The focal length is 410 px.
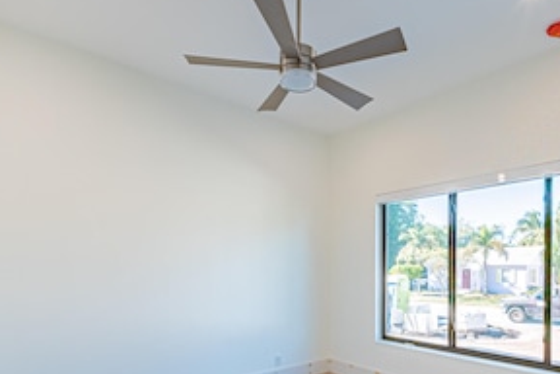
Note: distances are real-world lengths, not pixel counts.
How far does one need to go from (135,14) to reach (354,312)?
358 centimetres

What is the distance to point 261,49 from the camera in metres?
3.56

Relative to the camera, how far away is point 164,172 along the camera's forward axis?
4128 mm

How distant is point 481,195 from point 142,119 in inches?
127

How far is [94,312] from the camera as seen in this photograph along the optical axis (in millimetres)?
3520

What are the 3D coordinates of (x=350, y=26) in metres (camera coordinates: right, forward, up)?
(0.55, 3.19, 1.09)

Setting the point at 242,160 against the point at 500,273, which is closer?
the point at 500,273

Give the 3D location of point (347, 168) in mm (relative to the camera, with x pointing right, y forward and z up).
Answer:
(888, 5165, 154)

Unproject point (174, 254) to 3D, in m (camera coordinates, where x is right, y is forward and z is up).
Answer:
(-0.98, 4.03, -0.71)

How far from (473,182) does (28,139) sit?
12.3ft

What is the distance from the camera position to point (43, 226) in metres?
3.46

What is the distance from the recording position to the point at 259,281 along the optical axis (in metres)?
4.56

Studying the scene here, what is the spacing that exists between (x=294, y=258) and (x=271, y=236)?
0.42 m

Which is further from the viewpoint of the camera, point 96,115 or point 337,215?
point 337,215

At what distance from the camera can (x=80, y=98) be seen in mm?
3807

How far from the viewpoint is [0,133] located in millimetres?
3428

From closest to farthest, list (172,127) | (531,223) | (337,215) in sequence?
(531,223) < (172,127) < (337,215)

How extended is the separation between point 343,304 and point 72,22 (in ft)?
12.3

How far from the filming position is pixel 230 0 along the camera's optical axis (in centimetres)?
305

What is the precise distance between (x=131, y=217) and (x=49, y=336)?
1.16 meters

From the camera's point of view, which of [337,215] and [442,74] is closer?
[442,74]

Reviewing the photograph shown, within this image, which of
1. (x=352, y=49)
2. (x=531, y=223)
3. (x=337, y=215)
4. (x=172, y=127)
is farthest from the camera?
(x=337, y=215)

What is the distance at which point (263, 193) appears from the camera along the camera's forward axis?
4774mm
